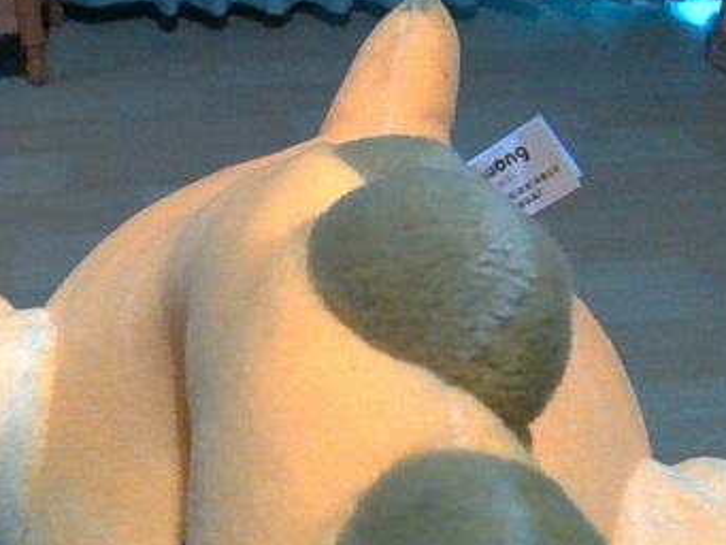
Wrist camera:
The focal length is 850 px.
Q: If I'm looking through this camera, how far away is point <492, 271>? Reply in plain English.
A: Point <492, 271> lies at roughly 6.2 centimeters from the camera.
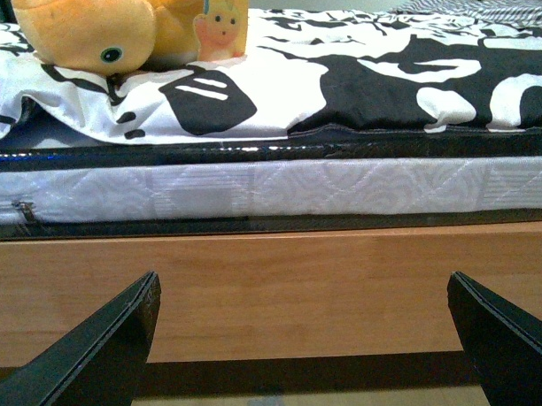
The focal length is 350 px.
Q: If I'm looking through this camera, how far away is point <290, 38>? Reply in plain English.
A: Point <290, 38> lies at roughly 58.1 centimeters from the camera.
